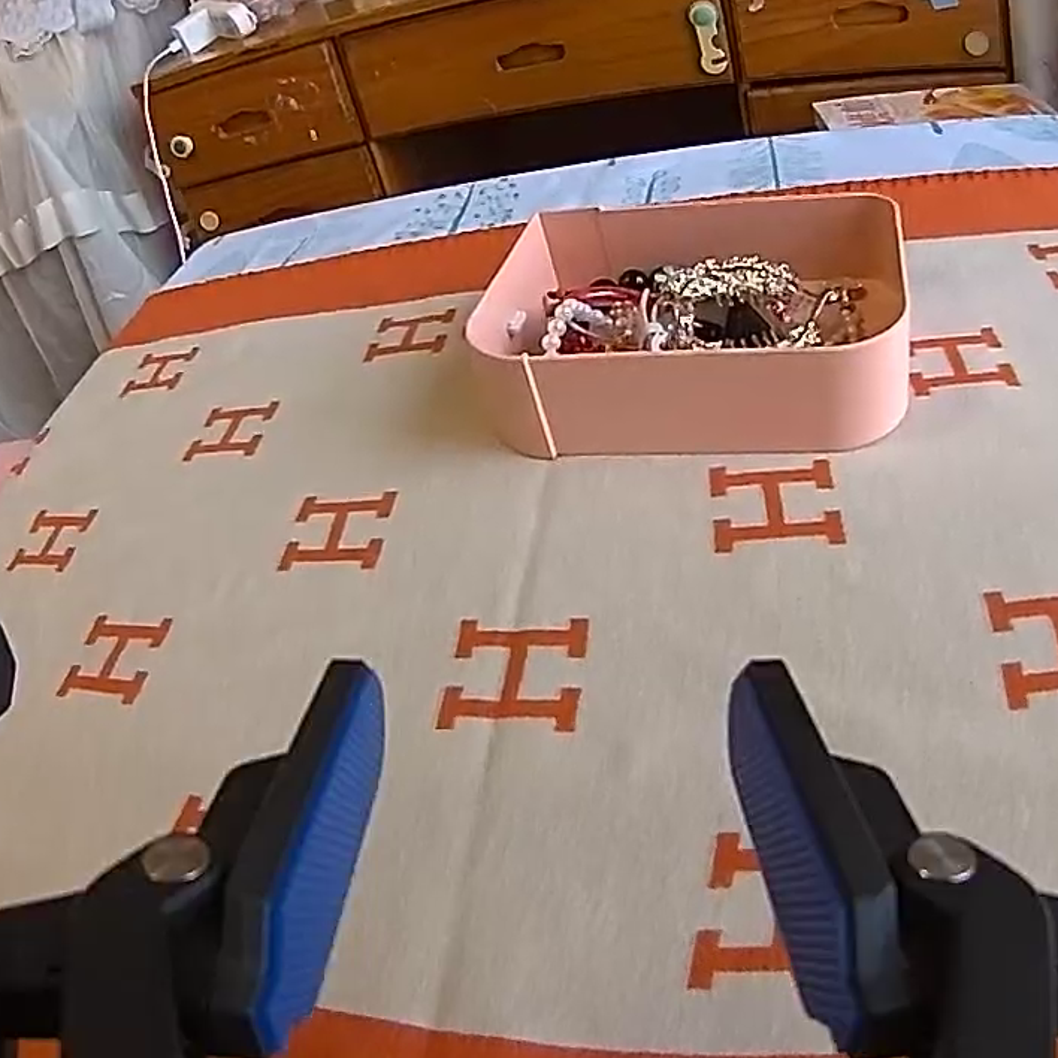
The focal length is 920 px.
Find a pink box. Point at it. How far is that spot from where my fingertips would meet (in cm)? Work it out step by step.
Where the fingertips would meet: at (562, 696), depth: about 12.9 cm
Pink box: at (830, 395), depth: about 31.5 cm
Forward = object depth - fingertip depth = 31.5 - 12.9 = 18.6 cm
Right of the fingertips: about 9.7 cm
Down from the fingertips: about -5.4 cm
Distance = sqrt(forward^2 + right^2 + down^2) = sqrt(18.6^2 + 9.7^2 + (-5.4)^2) = 21.7 cm
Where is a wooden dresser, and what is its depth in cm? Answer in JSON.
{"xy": [564, 45], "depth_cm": 103.7}
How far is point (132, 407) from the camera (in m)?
0.50
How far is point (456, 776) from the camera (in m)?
0.26
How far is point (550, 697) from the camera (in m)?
0.28
